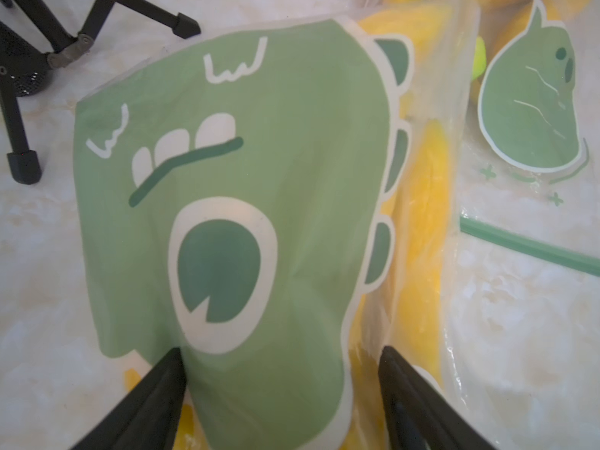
> Which object lies further away from the lens, the spot at (559,181) or the spot at (4,200)?
1: the spot at (4,200)
2: the spot at (559,181)
2
> Which object lies further away from the lens, the spot at (31,388) or the spot at (129,197)?
1: the spot at (31,388)
2: the spot at (129,197)
1
> Which object lies further away from the lens, the spot at (276,134) or the spot at (39,137)?
1: the spot at (276,134)
2: the spot at (39,137)
2
> Where along the depth axis is the spot at (219,69), counting from the camera?
1: 10 cm
2: 5 cm
1
> need distance the spot at (129,197) to the spot at (4,200)
1: 57 cm
2: 15 cm
3: 29 cm
4: 8 cm
2
> Kindly provide the distance between the spot at (39,137) and the spot at (31,388).
1: 25 cm
2: 39 cm
3: 61 cm
4: 16 cm
4
